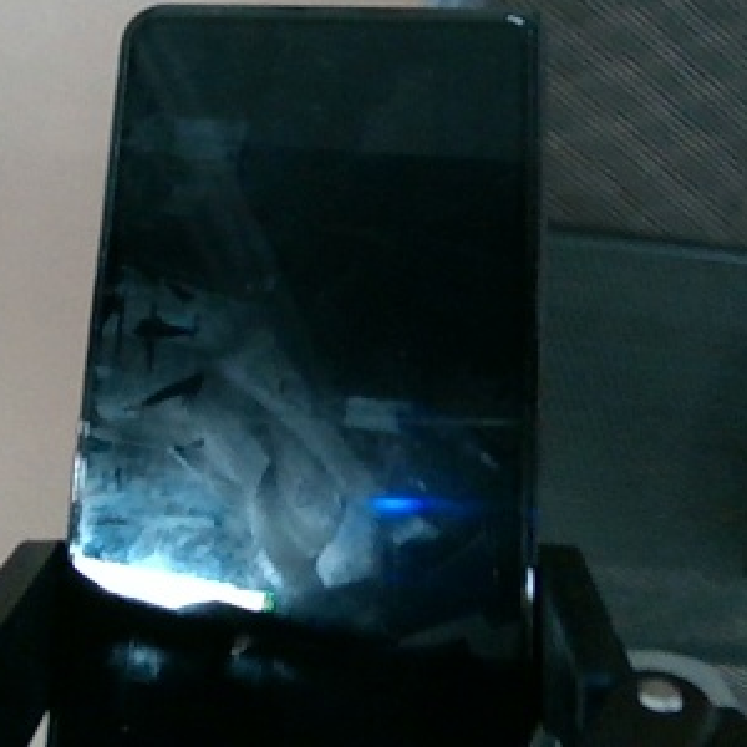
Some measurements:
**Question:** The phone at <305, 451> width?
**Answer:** 2.7 inches

